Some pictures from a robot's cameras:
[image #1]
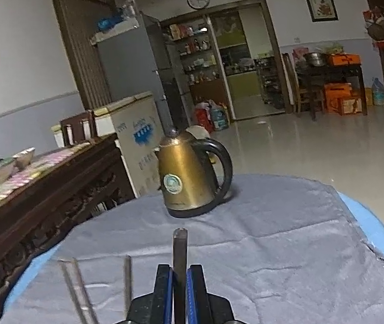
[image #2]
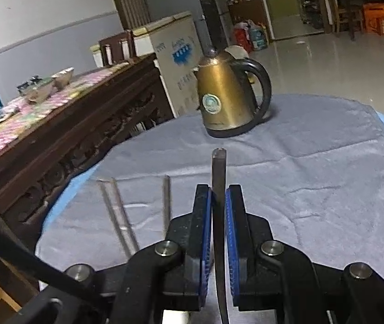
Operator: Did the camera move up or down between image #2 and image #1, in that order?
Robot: up
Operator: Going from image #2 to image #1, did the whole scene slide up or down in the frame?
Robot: down
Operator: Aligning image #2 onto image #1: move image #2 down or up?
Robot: down
